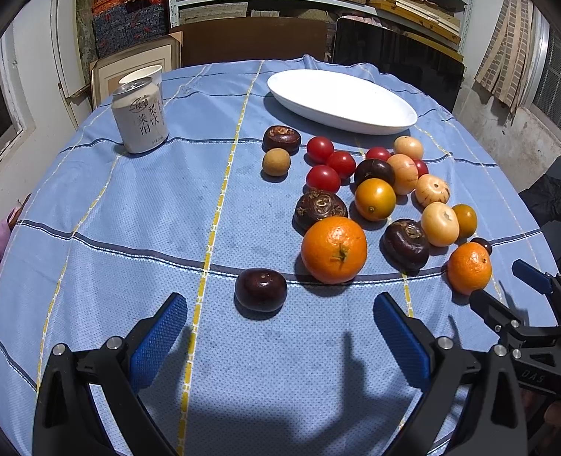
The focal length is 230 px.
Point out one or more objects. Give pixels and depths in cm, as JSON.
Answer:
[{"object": "paper cup", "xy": [142, 72], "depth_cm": 25.3}, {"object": "big orange", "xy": [334, 249], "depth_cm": 13.6}, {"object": "dark plum", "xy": [260, 290], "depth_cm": 13.0}, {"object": "white oval plate", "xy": [341, 98], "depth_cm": 36.7}, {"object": "drink can", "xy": [140, 115], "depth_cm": 20.6}]

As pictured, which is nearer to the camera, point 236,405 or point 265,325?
point 236,405

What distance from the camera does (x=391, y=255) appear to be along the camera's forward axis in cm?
17.8

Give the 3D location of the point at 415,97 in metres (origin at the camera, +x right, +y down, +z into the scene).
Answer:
(0.360, -0.348, 0.456)

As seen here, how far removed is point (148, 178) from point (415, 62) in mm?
1838

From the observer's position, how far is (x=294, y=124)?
0.294 meters

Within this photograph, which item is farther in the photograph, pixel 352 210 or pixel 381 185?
pixel 352 210

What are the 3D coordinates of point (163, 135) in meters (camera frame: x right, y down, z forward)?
(-0.153, -0.123, 0.254)

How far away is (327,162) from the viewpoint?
0.217 m

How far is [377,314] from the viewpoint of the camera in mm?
103

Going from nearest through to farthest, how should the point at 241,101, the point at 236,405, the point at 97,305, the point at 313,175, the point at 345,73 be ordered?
1. the point at 236,405
2. the point at 97,305
3. the point at 313,175
4. the point at 241,101
5. the point at 345,73

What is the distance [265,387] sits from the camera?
116mm

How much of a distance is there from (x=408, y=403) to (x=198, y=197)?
0.247 meters

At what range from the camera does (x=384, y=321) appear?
0.094m

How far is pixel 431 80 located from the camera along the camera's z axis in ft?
3.865

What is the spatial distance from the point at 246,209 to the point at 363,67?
2.113ft

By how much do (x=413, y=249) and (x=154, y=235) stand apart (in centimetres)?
21.6

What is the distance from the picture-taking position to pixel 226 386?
0.114 metres
